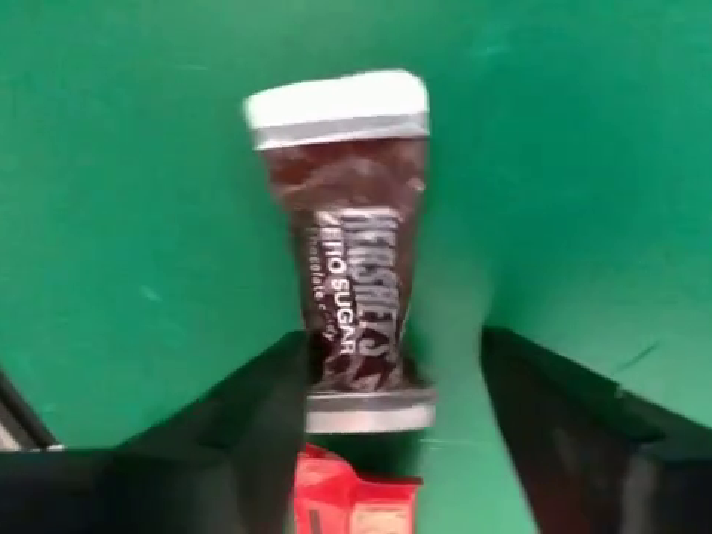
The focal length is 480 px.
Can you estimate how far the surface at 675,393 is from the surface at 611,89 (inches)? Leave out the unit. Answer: 2.5
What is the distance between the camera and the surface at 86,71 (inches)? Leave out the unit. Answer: 3.8
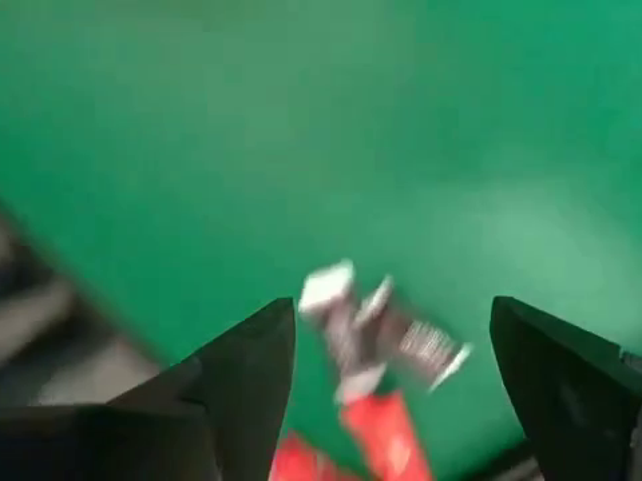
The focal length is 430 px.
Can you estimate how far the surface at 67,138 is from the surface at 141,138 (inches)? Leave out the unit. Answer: 2.1
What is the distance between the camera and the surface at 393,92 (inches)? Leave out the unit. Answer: 9.4
